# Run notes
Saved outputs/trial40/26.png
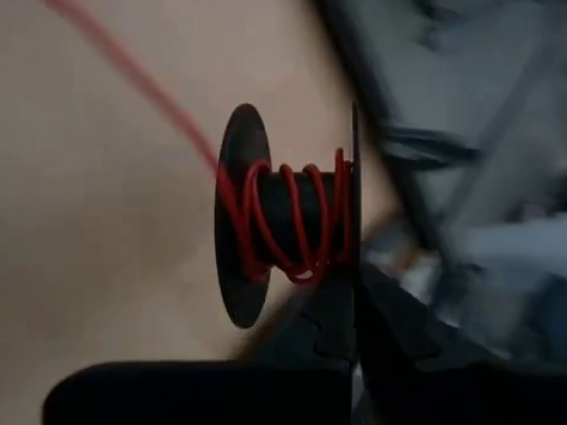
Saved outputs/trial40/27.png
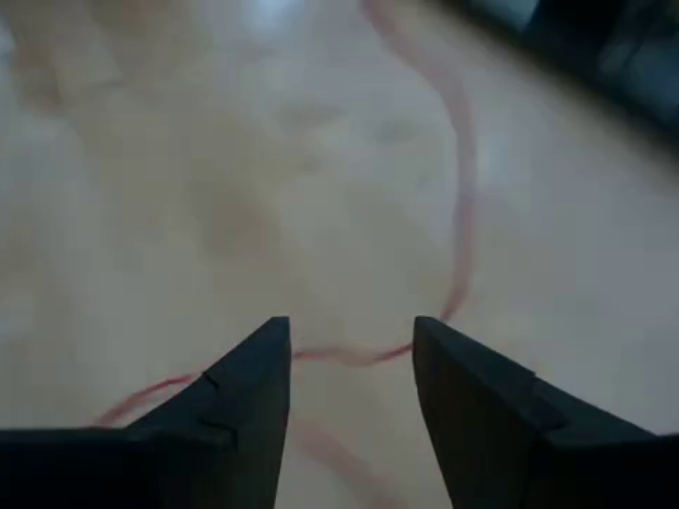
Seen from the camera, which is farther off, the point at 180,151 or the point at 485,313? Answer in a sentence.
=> Measured from the camera, the farther of the point at 180,151 and the point at 485,313 is the point at 180,151.
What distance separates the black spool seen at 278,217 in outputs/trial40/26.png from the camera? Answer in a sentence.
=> In camera coordinates, the black spool seen at 278,217 in outputs/trial40/26.png has a depth of 108mm.
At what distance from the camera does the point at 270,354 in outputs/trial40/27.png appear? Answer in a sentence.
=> Measured from the camera, the point at 270,354 in outputs/trial40/27.png is 82mm away.
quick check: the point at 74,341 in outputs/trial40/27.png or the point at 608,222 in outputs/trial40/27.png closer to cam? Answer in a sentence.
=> Looking at the point at 74,341 in outputs/trial40/27.png and the point at 608,222 in outputs/trial40/27.png, what sits nearer the lens is the point at 74,341 in outputs/trial40/27.png.
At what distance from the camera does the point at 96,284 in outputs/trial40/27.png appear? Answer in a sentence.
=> Measured from the camera, the point at 96,284 in outputs/trial40/27.png is 227mm away.
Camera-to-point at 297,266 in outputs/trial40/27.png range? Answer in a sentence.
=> The distance between the lens and the point at 297,266 in outputs/trial40/27.png is 242mm.
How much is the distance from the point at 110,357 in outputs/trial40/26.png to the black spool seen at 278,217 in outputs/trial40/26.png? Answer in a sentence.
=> Measured in 3D, the distance from the point at 110,357 in outputs/trial40/26.png to the black spool seen at 278,217 in outputs/trial40/26.png is 89mm.
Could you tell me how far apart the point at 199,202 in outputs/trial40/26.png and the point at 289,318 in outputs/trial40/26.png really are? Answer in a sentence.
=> The vector from the point at 199,202 in outputs/trial40/26.png to the point at 289,318 in outputs/trial40/26.png has a length of 77mm.
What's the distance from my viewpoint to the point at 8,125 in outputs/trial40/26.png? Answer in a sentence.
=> Judging by eye, the point at 8,125 in outputs/trial40/26.png is 134mm from the camera.
